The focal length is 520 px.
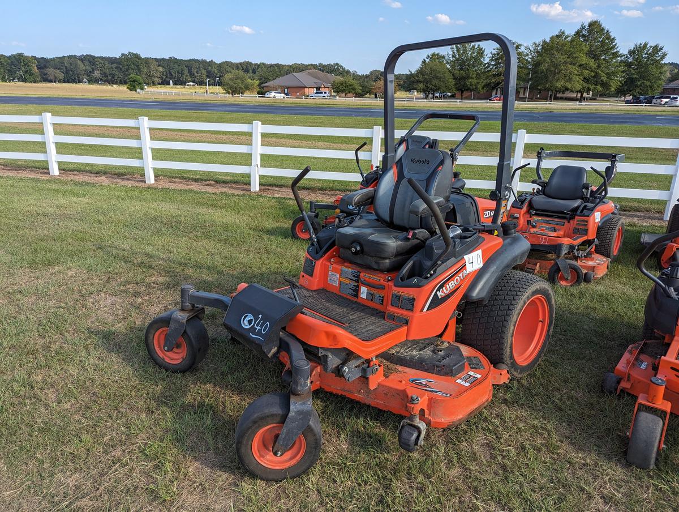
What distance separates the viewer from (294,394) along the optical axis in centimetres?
272

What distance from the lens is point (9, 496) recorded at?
2.69 metres

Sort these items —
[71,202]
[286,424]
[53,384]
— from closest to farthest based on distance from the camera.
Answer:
[286,424]
[53,384]
[71,202]

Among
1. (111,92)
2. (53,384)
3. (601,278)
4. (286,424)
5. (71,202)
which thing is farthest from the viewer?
(111,92)

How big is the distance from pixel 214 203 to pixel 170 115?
73.8 feet

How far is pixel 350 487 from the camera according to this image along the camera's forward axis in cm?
277

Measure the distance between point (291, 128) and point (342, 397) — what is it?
7.86 m

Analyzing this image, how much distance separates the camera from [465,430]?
3.25 meters

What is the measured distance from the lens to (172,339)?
11.9ft

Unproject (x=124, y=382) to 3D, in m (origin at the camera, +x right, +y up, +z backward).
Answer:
(-1.54, -0.90, -3.69)

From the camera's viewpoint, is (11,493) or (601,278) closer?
(11,493)

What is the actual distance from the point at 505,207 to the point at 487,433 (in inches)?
123

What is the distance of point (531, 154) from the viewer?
16.1 m

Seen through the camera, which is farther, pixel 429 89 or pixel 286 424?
pixel 429 89

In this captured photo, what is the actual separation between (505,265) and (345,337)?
147 centimetres

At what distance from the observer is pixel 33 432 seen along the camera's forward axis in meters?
3.15

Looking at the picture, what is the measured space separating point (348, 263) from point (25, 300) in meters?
3.39

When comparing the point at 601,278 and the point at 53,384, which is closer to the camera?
the point at 53,384

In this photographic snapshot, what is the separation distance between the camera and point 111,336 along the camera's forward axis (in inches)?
172

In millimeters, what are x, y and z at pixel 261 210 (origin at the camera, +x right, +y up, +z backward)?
(-1355, 778, -8930)

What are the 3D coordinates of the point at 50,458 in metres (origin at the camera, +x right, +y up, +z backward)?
(-1.65, -1.15, -2.95)

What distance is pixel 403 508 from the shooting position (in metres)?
2.64

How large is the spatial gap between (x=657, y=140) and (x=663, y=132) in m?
17.4
